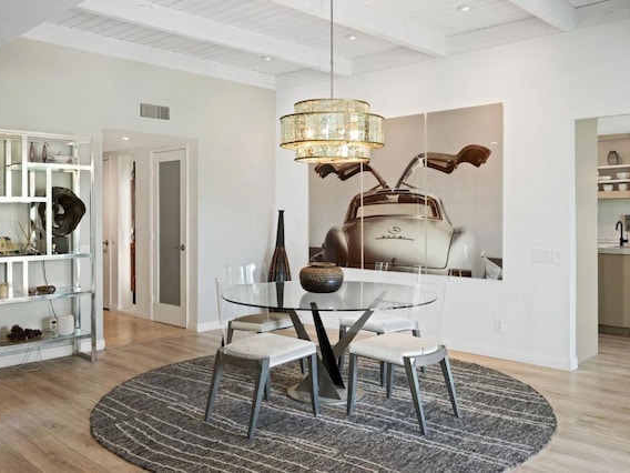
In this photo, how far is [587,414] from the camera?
3669 millimetres

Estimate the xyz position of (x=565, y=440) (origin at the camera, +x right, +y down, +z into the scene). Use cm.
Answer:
(141, 115, 326)

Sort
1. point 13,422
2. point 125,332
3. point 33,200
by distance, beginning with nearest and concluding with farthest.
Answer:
point 13,422 → point 33,200 → point 125,332

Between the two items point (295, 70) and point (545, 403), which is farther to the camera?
point (295, 70)

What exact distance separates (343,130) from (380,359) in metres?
1.44

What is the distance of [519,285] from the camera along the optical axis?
16.6 feet

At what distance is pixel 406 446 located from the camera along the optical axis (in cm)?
318

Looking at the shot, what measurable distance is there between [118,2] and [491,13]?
2956mm

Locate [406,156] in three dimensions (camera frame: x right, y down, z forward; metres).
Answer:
(0.91, -0.80, 5.82)

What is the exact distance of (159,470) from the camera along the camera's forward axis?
2.92 meters

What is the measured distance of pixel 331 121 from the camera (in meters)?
3.69

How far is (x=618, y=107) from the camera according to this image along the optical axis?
176 inches

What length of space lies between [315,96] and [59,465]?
477cm

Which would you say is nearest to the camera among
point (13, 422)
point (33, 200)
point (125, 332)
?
point (13, 422)

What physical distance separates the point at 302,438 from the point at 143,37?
398cm

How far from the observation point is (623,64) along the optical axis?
4438mm

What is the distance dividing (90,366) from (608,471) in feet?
12.9

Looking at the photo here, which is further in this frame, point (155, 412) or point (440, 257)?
point (440, 257)

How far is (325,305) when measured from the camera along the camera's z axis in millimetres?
3580

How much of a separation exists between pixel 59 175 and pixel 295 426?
3252mm

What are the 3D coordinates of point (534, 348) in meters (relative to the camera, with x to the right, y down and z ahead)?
(1.88, 0.96, 4.97)

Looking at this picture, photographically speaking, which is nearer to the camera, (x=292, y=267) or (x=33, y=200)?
(x=33, y=200)

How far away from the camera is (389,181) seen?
5.98 m
